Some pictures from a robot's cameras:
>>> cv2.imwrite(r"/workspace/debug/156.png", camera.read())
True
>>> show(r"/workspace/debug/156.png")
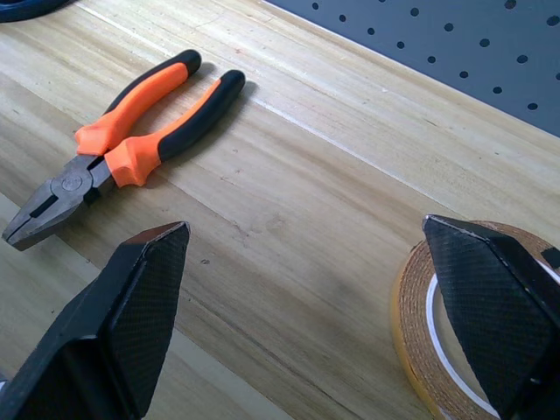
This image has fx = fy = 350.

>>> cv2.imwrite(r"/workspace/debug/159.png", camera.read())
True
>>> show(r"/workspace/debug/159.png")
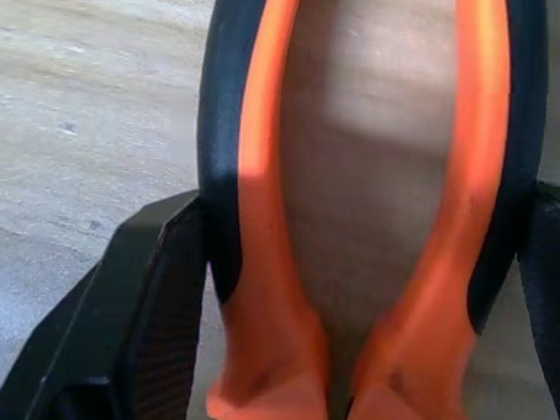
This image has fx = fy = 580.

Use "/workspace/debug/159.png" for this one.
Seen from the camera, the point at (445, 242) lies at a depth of 9 cm.
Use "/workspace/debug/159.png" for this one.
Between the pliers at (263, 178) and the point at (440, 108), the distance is 4 cm.
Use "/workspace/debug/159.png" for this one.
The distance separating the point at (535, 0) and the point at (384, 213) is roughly 4 cm.
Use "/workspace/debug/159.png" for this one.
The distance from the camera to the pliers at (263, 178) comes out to 9 cm.
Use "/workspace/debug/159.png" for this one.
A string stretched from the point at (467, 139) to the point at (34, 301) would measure 8 cm.
